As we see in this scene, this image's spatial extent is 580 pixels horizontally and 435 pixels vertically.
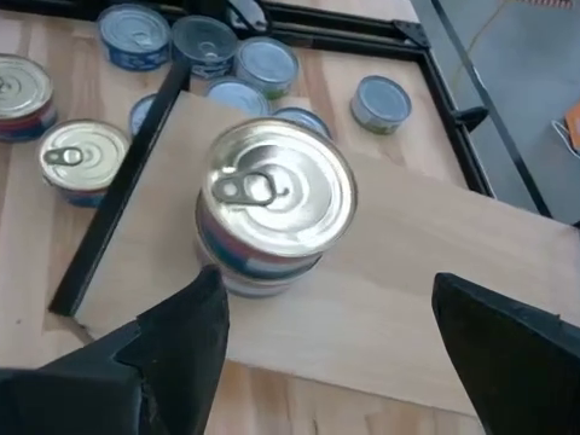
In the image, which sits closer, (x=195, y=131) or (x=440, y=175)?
(x=195, y=131)

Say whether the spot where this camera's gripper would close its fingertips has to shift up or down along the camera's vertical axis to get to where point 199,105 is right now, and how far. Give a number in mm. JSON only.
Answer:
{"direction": "up", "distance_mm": 110}

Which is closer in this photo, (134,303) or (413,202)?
(134,303)

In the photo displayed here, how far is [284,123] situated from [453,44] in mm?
2910

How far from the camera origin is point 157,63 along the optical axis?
50.7 cm

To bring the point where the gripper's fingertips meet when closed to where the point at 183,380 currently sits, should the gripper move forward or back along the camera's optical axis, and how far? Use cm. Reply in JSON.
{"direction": "back", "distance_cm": 3.6}

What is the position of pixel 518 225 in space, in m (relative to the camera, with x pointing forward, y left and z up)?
(0.364, -0.216, -0.007)

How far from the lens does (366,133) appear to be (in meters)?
0.57

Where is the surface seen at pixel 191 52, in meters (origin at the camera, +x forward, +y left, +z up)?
(0.507, 0.126, 0.212)

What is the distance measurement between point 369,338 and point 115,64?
45.5 cm

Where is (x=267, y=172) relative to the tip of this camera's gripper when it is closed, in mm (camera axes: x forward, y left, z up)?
(101, 25, 43)

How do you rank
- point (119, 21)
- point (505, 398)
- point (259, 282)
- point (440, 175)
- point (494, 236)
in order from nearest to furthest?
1. point (505, 398)
2. point (259, 282)
3. point (494, 236)
4. point (119, 21)
5. point (440, 175)

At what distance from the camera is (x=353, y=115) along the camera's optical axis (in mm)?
576

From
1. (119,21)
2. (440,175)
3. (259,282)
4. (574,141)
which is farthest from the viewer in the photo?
(574,141)

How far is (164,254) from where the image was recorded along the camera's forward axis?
0.835 ft

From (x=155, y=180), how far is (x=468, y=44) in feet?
9.88

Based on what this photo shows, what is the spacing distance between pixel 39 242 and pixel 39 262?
0.02 metres

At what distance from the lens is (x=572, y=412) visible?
59 mm

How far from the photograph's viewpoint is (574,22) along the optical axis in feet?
10.93

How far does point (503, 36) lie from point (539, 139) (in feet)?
3.22

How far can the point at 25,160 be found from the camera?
41.3 cm

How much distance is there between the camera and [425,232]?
326mm

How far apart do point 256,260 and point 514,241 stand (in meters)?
0.27

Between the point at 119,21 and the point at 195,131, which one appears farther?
the point at 119,21

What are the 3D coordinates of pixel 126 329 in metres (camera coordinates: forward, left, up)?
(0.073, 0.030, -0.021)

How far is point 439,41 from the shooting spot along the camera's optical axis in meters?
2.63

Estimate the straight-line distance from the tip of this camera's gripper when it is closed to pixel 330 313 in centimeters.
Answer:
16.6
